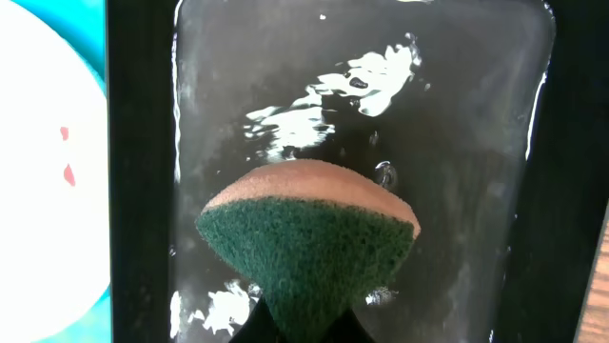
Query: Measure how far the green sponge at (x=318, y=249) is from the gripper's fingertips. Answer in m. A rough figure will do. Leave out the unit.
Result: 0.03
